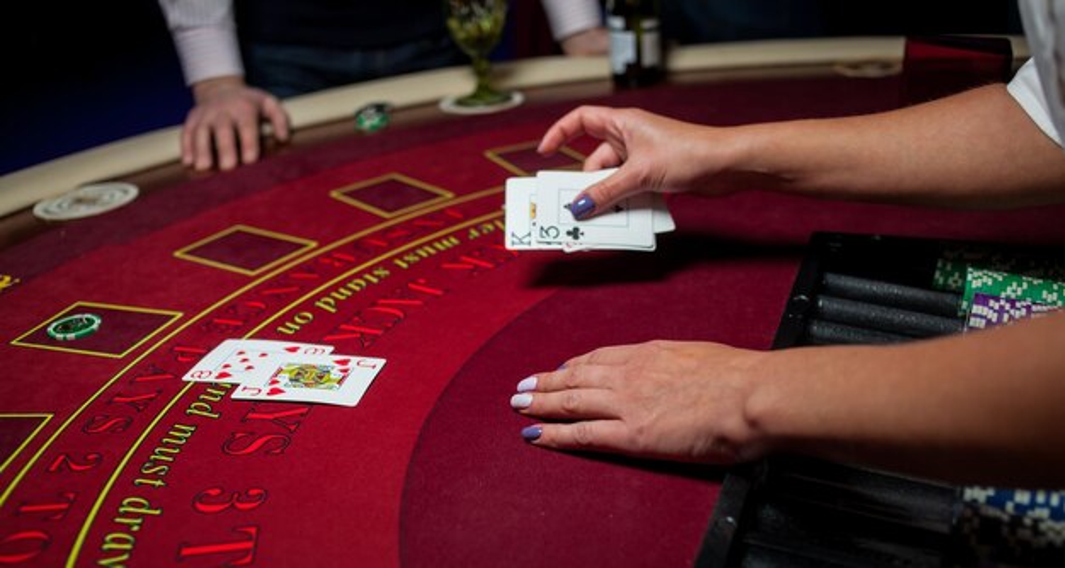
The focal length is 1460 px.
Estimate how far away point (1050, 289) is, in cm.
90.6
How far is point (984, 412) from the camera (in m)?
0.684
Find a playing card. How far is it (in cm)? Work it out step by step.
Location: (313, 380)
Opposite edges: (233, 391), (380, 371)
Size in pixels = √((380 − 233)² + (391 − 371)²) = 148 px
Physical size ≈ 9.0 cm
Depth = focal length × physical size ÷ size in pixels = 1460 × 9.0 ÷ 148 = 88.8 cm
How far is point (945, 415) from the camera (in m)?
0.693
